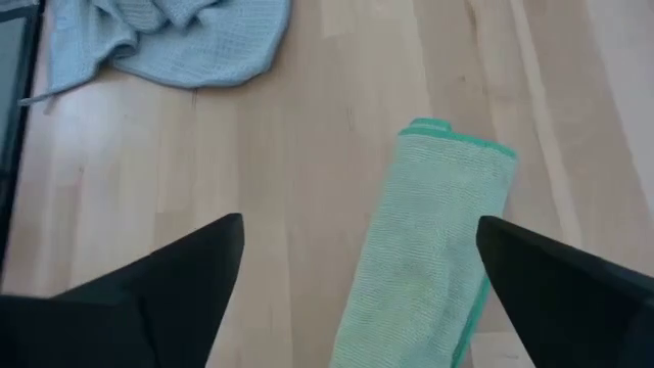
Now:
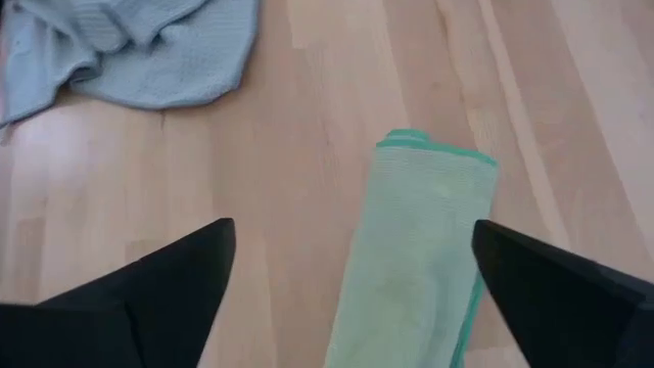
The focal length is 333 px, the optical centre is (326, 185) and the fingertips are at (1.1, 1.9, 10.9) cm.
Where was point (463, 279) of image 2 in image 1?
[477, 262]
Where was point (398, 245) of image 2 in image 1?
[415, 229]
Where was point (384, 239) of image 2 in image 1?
[402, 223]
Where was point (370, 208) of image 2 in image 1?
[390, 192]
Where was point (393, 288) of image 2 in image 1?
[407, 269]
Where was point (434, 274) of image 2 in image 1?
[449, 257]
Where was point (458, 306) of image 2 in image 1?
[470, 289]
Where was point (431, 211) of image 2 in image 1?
[450, 197]
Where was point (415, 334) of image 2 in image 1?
[426, 314]
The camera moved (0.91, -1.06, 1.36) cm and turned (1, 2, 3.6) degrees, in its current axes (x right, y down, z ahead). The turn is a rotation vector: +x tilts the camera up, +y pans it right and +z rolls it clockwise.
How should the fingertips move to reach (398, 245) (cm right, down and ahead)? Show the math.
Same point in image 1: (415, 229)
Lens distortion: small
Corrected for the turn = (415, 229) rotated by (-1, -2, -3.6) degrees = (406, 229)
Parallax in y = 229 - 245 = -16 px
Pixels from centre = 229 - 185 = 44 px
Depth = (focal length × move down - pixels from centre × move ahead) / parallax = (333 × (-1.06) - 44 × 1.36) / (-16) = (-352.98 - 59.84) / (-16) = -412.82 / (-16) = 25.8 cm
Right of the camera = (x - centre x) × depth / focal length = (398 - 326) × 25.8 / 333 = 5.6 cm
Down from the camera = (y - centre y) × depth / focal length = (245 - 185) × 25.8 / 333 = 4.6 cm
Offset = (right, down, depth) - fingertips = (5.6, 4.6, 25.8) - (1.1, 1.9, 10.9) = (4.5, 2.7, 14.9) cm
Between the fingers? no
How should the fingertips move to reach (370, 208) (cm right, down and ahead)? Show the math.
Same point in image 1: (390, 192)
Lens distortion: small
Corrected for the turn = (390, 192) rotated by (-1, -2, -3.6) degrees = (379, 194)
Parallax in y = 194 - 208 = -14 px
Pixels from centre = 194 - 185 = 9 px
Depth = (focal length × move down - pixels from centre × move ahead) / parallax = (333 × (-1.06) - 9 × 1.36) / (-14) = (-352.98 - 12.24) / (-14) = -365.22 / (-14) = 26.1 cm
Right of the camera = (x - centre x) × depth / focal length = (370 - 326) × 26.1 / 333 = 3.4 cm
Down from the camera = (y - centre y) × depth / focal length = (208 - 185) × 26.1 / 333 = 1.8 cm
Offset = (right, down, depth) - fingertips = (3.4, 1.8, 26.1) - (1.1, 1.9, 10.9) = (2.3, -0.1, 15.2) cm
Between the fingers? no
